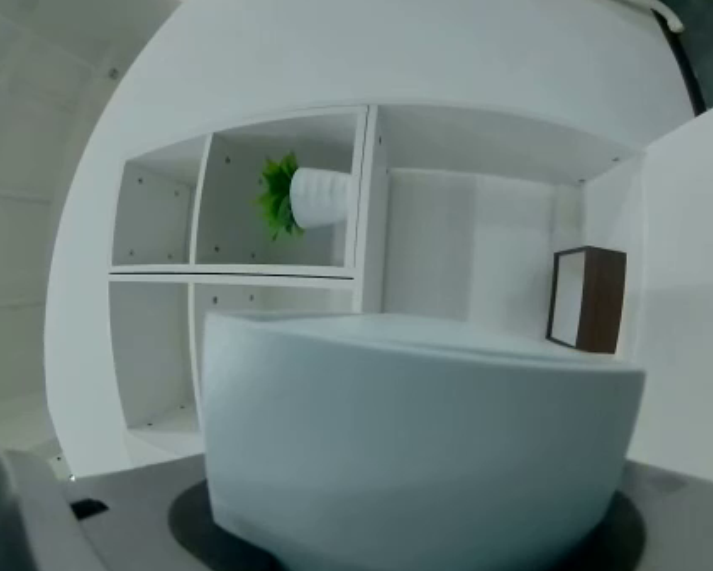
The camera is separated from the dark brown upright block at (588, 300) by 35.3cm.
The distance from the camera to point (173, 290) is 73.2cm.
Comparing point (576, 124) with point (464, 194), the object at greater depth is point (464, 194).
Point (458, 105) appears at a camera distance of 35.8cm.
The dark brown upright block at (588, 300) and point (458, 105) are 41.0cm apart.
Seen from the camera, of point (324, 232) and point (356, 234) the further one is point (324, 232).
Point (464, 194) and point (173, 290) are 87.6cm apart.
